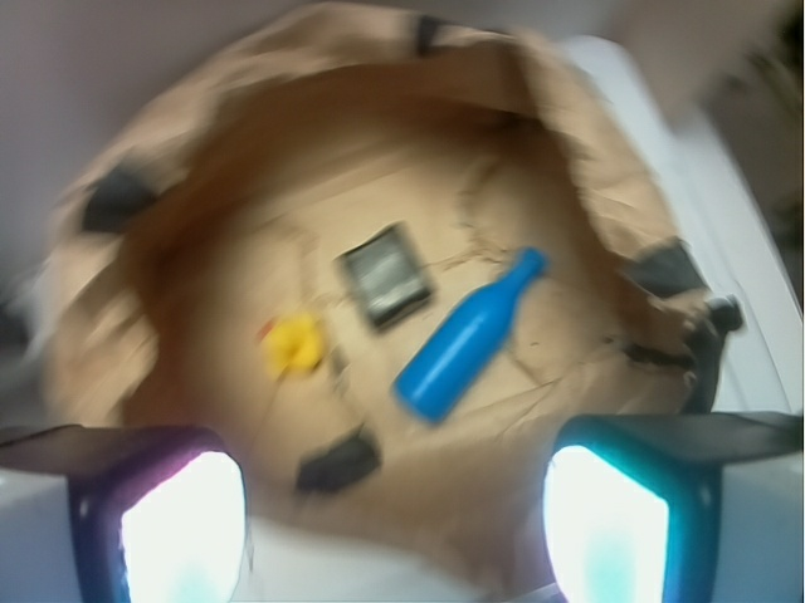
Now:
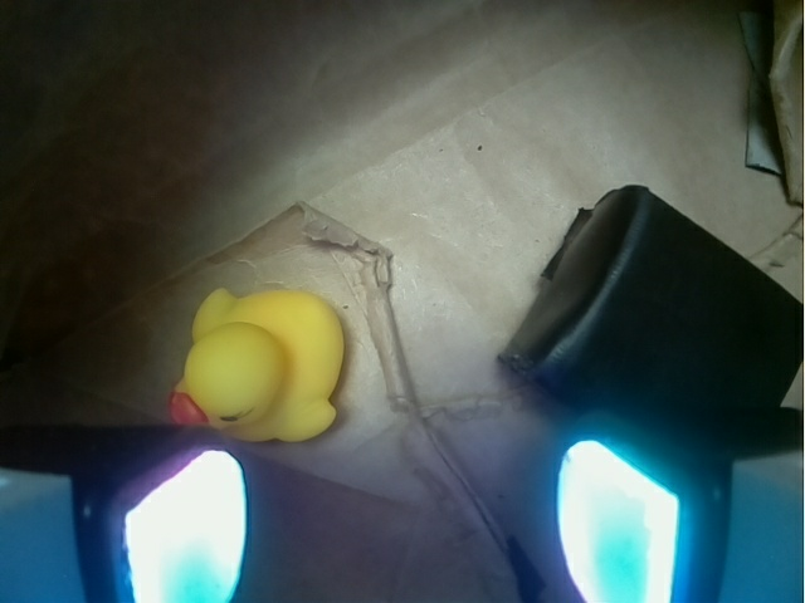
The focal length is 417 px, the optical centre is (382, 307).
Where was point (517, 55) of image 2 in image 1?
[373, 159]
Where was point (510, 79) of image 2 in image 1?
[368, 168]
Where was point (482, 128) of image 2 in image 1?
[352, 186]
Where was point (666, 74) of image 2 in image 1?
[430, 178]
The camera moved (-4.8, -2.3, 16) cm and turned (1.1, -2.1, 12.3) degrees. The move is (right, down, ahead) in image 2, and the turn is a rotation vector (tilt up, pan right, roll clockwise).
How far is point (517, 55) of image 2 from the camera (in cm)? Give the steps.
Match in image 1: (373, 159)
Lens distortion: too large to triangulate
Estimated depth ≈ 9.9 cm
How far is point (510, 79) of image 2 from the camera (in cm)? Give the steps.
Match in image 1: (368, 168)
Lens distortion: small
Without the rotation = (368, 168) rotated by (-1.1, 2.1, -12.3) degrees = (355, 182)
Parallax in x = 355 - 510 = -155 px
Pixels from centre = 355 - 382 = -27 px
Depth = (focal length · move right - pixels from centre · move ahead) / parallax = (417 · (-4.8) - (-27) · 16) / (-155) = (-2001.6 - (-432)) / (-155) = -1569.6 / (-155) = 10.1 cm
